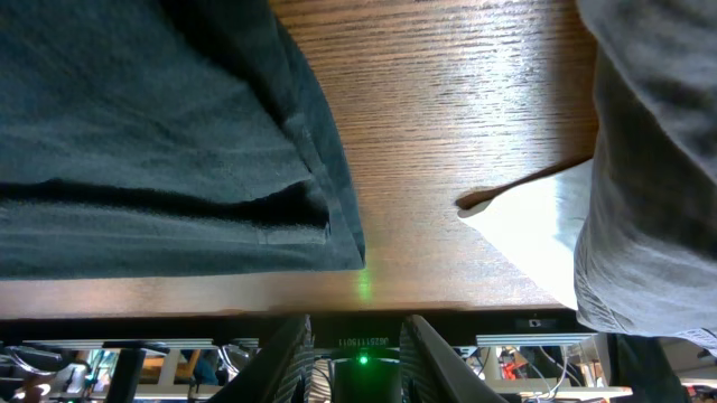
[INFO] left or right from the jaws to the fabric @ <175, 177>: left
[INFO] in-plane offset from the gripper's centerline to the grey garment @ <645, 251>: 65 millimetres right; 27 millimetres up
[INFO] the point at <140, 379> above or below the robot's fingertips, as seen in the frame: below
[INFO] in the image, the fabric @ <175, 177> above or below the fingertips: above
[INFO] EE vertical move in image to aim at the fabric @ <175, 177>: up
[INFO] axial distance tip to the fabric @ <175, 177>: 43 millimetres
